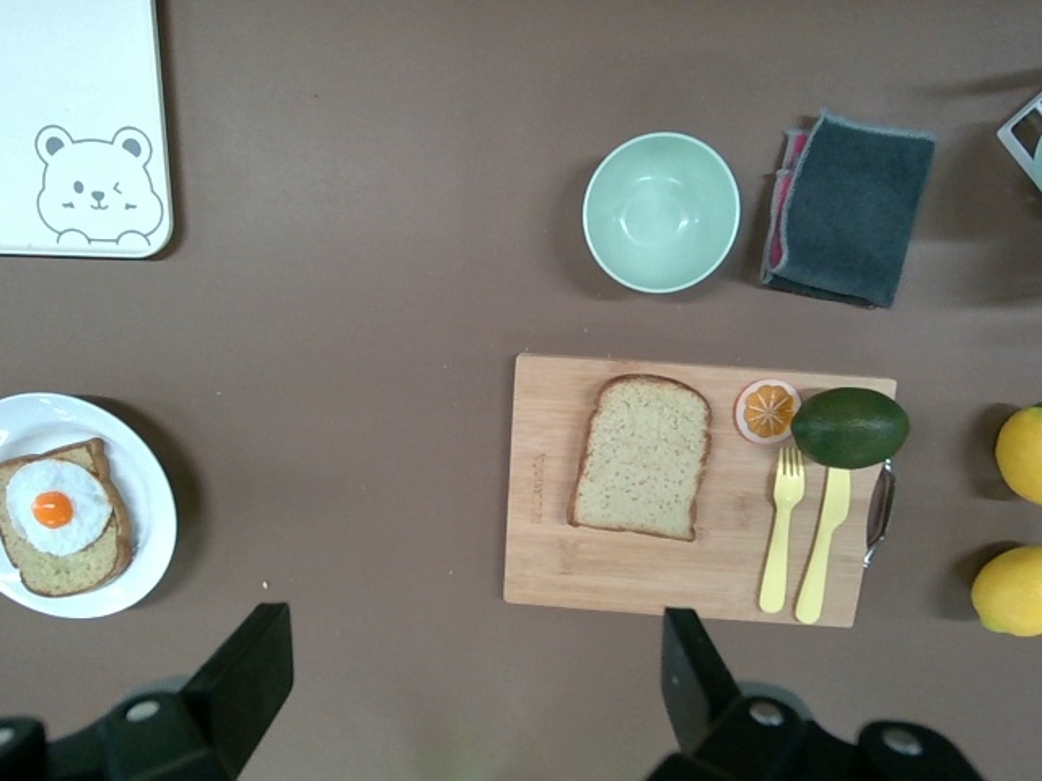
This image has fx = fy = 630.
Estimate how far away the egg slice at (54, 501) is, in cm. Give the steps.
Physical size ≈ 9.5 cm
Edge pixels: (21, 468), (94, 541)
Size in the image = √((94 - 21)² + (541 - 468)²) = 103 px
Distance from the camera = focal length × physical size / size in the image = 630 × 9.5 / 103 = 58.1 cm
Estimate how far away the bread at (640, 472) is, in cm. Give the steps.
Physical size ≈ 14.5 cm
Edge pixels: (630, 531), (658, 377)
Size in the image = √((658 - 630)² + (531 - 377)²) = 157 px
Distance from the camera = focal length × physical size / size in the image = 630 × 14.5 / 157 = 58.2 cm
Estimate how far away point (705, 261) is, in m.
0.500
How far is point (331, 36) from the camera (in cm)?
52.7
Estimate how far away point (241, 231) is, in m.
0.563
